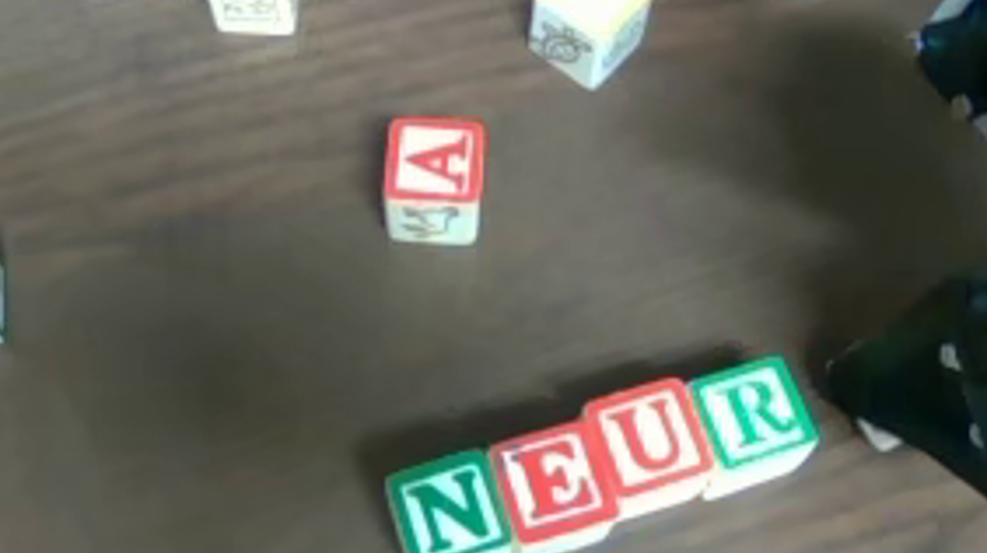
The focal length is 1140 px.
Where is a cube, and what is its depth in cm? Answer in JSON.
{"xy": [439, 176], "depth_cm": 35.6}
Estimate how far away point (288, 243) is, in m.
0.382
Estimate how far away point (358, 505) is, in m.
0.347
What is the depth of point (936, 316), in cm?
27.8
